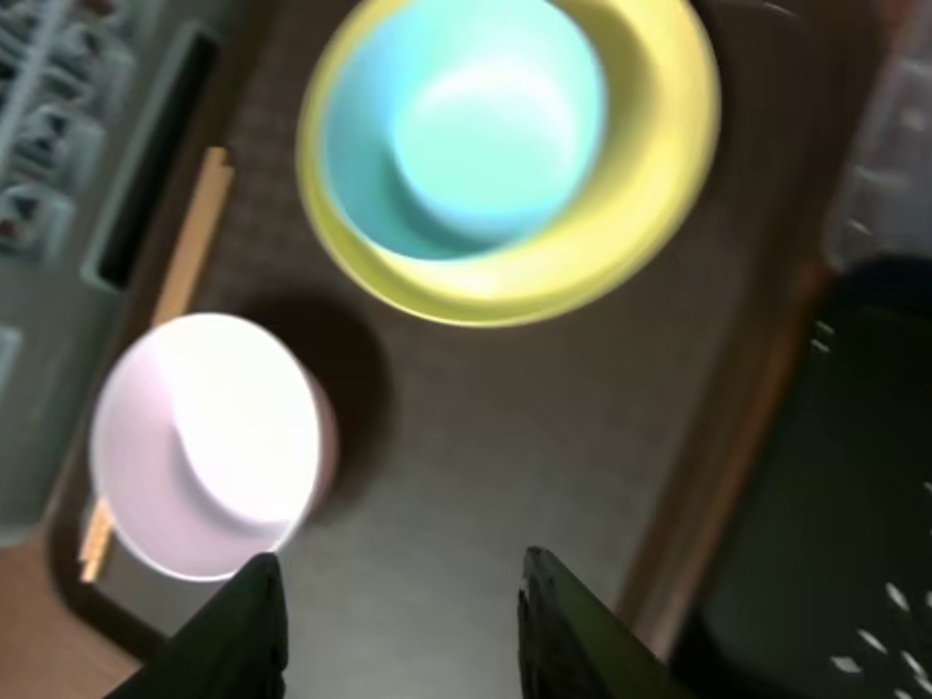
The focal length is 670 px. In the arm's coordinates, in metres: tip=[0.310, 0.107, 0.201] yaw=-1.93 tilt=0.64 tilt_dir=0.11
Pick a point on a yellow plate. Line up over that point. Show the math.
Yellow plate: at (524, 285)
Spot straight below the gripper: (543, 507)
Gap right in the image ≈ -0.006 m
Gap up in the image ≈ 0.097 m
Image right, in the arm's axes = (cos(yaw), sin(yaw)) = (cos(-1.93), sin(-1.93)) = (-0.352, -0.936)
Image up, in the arm's axes = (-sin(yaw), cos(yaw)) = (0.936, -0.352)
Move = gap right × image right + gap up × image up = -0.006 × (-0.352, -0.936) + 0.097 × (0.936, -0.352) = (0.093, -0.029) m
Target = tip + move = (0.310, 0.107) + (0.093, -0.029) = (0.403, 0.078) m
Length of the move = √(0.093² + (-0.029)²) = 0.097 m
Lined up to begin with (within 0.02 m)? 0.097 ≥ 0.02, so no
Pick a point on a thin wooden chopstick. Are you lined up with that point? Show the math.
Thin wooden chopstick: at (215, 172)
Spot straight below the gripper: (543, 507)
Gap right in the image ≈ -0.170 m
Gap up in the image ≈ 0.173 m
Image right, in the arm's axes = (cos(yaw), sin(yaw)) = (cos(-1.93), sin(-1.93)) = (-0.352, -0.936)
Image up, in the arm's axes = (-sin(yaw), cos(yaw)) = (0.936, -0.352)
Move = gap right × image right + gap up × image up = -0.170 × (-0.352, -0.936) + 0.173 × (0.936, -0.352) = (0.222, 0.098) m
Target = tip + move = (0.310, 0.107) + (0.222, 0.098) = (0.532, 0.205) m
Length of the move = √(0.222² + 0.098²) = 0.243 m
Lined up (within 0.02 m)? 0.243 ≥ 0.02, so no
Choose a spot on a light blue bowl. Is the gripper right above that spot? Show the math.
Light blue bowl: at (469, 101)
Spot straight below the gripper: (543, 507)
Gap right in the image ≈ -0.030 m
Gap up in the image ≈ 0.190 m
Image right, in the arm's axes = (cos(yaw), sin(yaw)) = (cos(-1.93), sin(-1.93)) = (-0.352, -0.936)
Image up, in the arm's axes = (-sin(yaw), cos(yaw)) = (0.936, -0.352)
Move = gap right × image right + gap up × image up = -0.030 × (-0.352, -0.936) + 0.190 × (0.936, -0.352) = (0.188, -0.039) m
Target = tip + move = (0.310, 0.107) + (0.188, -0.039) = (0.498, 0.068) m
Length of the move = √(0.188² + (-0.039)²) = 0.192 m
Lined up (within 0.02 m)? 0.192 ≥ 0.02, so no
